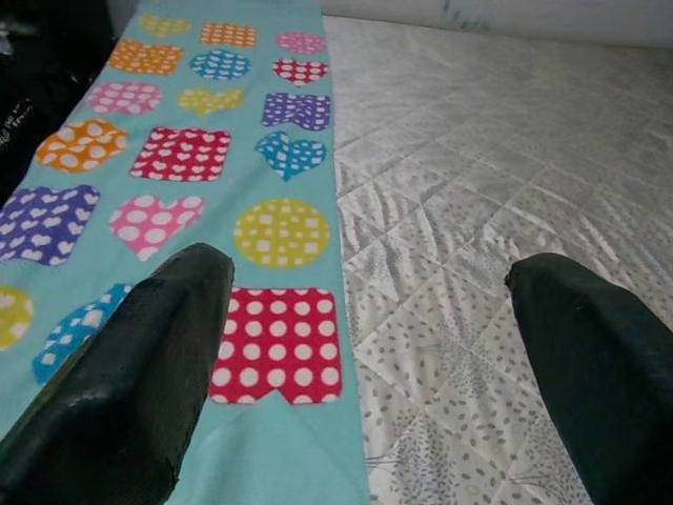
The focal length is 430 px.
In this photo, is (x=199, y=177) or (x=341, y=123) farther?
(x=341, y=123)

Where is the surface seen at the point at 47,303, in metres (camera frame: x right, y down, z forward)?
(-0.324, 0.060, 0.481)

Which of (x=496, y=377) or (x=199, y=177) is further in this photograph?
(x=199, y=177)

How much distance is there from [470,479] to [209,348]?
0.417m

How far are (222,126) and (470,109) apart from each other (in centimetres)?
55.2

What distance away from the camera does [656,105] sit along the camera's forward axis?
112.3cm

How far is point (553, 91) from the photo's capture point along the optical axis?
3.631 feet

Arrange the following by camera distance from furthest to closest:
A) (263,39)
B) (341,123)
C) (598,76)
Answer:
(598,76)
(263,39)
(341,123)

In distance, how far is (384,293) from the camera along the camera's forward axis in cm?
56.6

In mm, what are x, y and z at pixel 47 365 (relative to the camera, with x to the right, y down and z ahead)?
(-290, 116, 430)

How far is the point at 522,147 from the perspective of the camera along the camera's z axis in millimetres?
877

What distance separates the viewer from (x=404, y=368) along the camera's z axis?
1.614 feet

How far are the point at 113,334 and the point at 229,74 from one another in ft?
3.168

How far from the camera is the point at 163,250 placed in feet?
1.832

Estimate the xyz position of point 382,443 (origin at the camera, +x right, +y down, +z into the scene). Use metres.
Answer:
(0.045, 0.193, 0.429)

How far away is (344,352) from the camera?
0.492m

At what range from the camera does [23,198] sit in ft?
1.933

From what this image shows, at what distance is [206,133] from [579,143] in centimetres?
77.0

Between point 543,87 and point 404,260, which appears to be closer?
point 404,260

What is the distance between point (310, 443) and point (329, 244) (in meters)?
0.275

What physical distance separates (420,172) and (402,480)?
0.518 meters

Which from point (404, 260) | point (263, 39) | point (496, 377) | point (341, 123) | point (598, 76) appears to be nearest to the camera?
point (496, 377)

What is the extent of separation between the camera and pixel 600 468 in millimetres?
70
